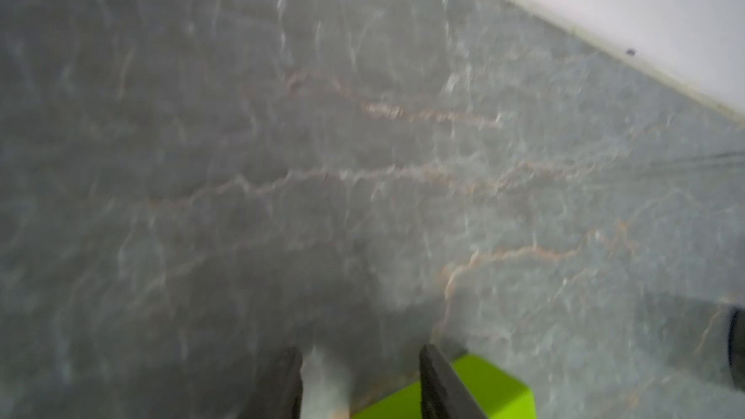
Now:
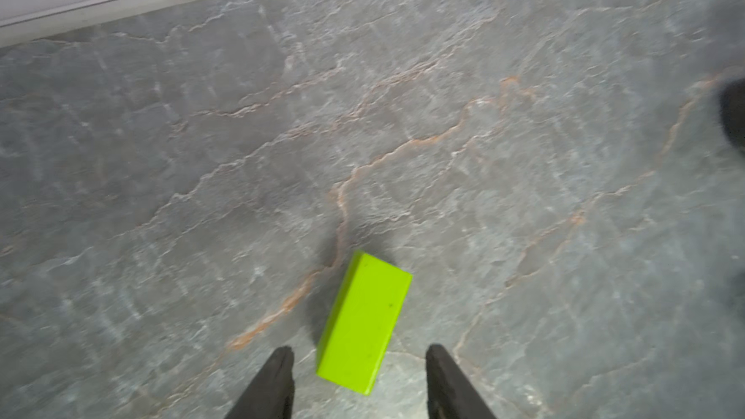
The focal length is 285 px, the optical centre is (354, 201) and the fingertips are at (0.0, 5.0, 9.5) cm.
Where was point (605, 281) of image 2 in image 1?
out of view
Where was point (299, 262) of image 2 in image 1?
[373, 358]
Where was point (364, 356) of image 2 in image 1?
out of view
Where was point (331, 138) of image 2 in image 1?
[464, 202]
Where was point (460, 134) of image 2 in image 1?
[574, 262]
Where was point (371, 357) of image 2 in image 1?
out of view
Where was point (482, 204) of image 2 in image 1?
[571, 352]
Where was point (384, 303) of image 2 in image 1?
out of view
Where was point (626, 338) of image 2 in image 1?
out of view
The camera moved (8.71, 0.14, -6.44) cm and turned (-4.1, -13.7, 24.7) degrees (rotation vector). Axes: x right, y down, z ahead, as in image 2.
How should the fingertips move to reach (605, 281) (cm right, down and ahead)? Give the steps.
Same point in image 1: out of view, so can't triangulate
Depth ≈ 19.5 cm
Right of the camera ≈ 17.2 cm
Down from the camera ≈ 5.1 cm
From the fingertips = (right, down, depth) - fingertips = (17.2, 5.1, 19.5) - (0.0, 5.0, 9.5) = (17.2, 0.1, 10.0) cm
Between the fingers? no
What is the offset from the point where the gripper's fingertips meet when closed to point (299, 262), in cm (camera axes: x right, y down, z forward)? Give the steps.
Same point in image 1: (373, 358)
Lens distortion: small
Without the rotation = (373, 358) rotated by (4.1, 13.7, -24.7) degrees = (504, 306)
Disparity in x = 504 - 299 = 205 px
Pixels from centre = 504 - 354 = 150 px
Depth = (focal length · move right - pixels from centre · move ahead) / disparity = (285 · 8.71 - 150 · (-6.44)) / 205 = (2482.35 - (-966)) / 205 = 3448.35 / 205 = 16.8 cm
Right of the camera ≈ -3.2 cm
Down from the camera ≈ 3.4 cm
From the fingertips = (right, down, depth) - fingertips = (-3.2, 3.4, 16.8) - (0.0, 5.0, 9.5) = (-3.2, -1.6, 7.3) cm
Between the fingers? no
